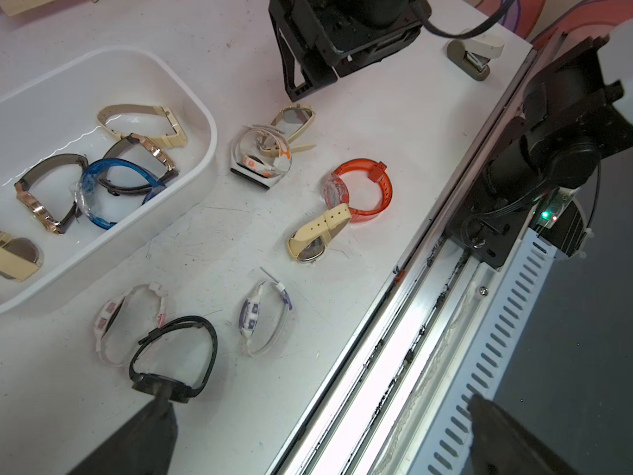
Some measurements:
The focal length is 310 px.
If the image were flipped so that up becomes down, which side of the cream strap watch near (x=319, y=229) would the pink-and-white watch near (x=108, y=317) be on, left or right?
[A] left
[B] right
A
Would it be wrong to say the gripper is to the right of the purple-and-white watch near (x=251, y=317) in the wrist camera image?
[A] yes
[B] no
B
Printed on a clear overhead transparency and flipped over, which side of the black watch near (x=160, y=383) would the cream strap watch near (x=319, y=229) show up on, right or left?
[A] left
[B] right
A
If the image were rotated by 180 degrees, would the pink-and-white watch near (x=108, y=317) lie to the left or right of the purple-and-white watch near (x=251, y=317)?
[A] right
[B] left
A
